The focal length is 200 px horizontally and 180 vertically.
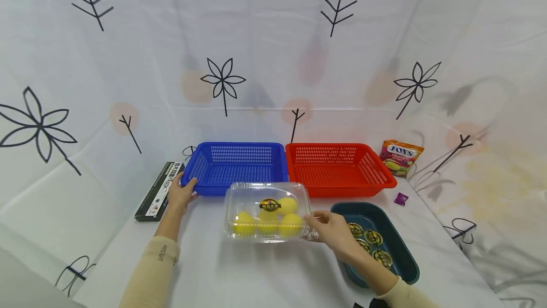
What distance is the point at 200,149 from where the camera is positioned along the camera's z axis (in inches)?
31.04

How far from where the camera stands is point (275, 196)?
0.617 metres

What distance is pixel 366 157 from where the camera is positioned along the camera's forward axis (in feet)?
2.616

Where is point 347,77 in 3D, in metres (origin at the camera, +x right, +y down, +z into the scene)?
(0.257, -0.270, 0.637)

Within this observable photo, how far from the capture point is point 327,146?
83.5 cm

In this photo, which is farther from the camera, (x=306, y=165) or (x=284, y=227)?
(x=306, y=165)

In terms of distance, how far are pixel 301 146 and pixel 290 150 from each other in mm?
70

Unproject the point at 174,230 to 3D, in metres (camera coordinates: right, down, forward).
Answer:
(-0.219, 0.204, 0.479)

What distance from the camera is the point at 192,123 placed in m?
0.766

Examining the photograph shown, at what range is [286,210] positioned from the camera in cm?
55.8

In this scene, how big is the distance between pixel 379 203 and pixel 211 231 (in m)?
0.559

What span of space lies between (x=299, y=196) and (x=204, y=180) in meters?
0.404

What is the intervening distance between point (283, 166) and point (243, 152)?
21.7cm

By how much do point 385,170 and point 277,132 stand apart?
1.329 ft

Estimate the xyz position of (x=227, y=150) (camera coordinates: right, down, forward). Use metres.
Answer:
(-0.164, -0.015, 0.856)

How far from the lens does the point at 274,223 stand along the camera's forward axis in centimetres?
52.1

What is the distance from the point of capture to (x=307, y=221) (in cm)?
45.1

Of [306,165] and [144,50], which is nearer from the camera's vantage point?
[144,50]

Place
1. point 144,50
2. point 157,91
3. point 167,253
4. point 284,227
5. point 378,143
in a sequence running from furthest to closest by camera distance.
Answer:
1. point 378,143
2. point 157,91
3. point 144,50
4. point 284,227
5. point 167,253

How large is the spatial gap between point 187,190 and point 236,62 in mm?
444

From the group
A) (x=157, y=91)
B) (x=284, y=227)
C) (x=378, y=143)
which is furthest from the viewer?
(x=378, y=143)

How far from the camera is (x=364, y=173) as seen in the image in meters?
0.792
